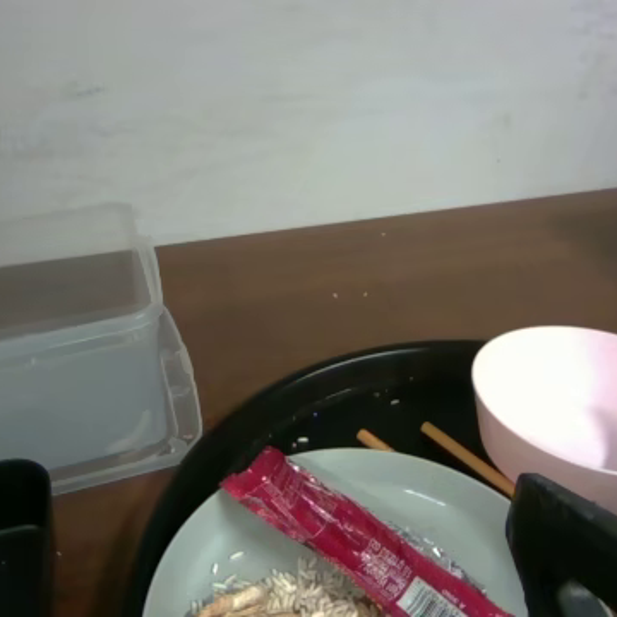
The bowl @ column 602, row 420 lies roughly 0.326 meters from the fingertips.
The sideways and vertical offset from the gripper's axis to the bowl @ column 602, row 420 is 0.218 meters right and 0.136 meters down.
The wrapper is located 0.184 meters from the end effector's fingertips.
